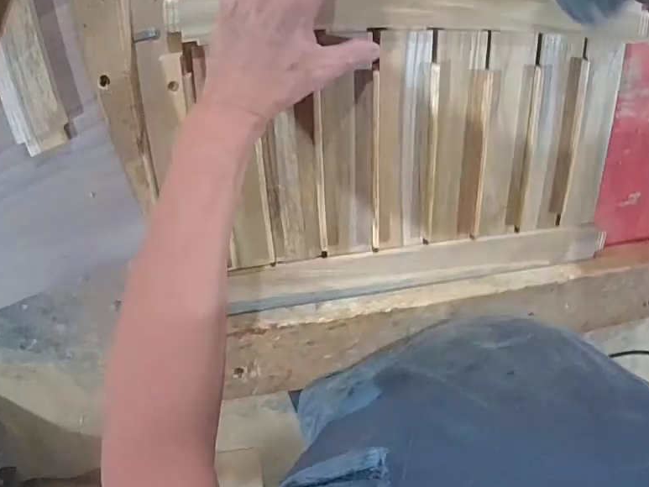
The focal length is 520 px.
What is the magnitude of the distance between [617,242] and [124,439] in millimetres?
574

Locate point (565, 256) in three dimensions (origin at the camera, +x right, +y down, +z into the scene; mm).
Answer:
(273, 13, 544)

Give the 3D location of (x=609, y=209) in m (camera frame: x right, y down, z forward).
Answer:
(0.333, -0.043, 0.542)

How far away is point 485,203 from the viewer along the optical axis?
500 millimetres

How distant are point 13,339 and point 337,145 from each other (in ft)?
4.650

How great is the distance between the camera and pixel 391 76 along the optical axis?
0.425 metres

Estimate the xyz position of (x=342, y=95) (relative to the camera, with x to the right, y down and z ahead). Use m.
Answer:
(0.013, -0.126, 0.430)

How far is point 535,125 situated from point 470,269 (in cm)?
16.9

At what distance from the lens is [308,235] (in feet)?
1.630

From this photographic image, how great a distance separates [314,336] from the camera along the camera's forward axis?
1.703ft

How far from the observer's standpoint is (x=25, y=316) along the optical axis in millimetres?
1318

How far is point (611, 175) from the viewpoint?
51.6 centimetres

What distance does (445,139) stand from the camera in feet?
1.519

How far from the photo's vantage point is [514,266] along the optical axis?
1.784 ft

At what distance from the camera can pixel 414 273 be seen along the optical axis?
0.526 m
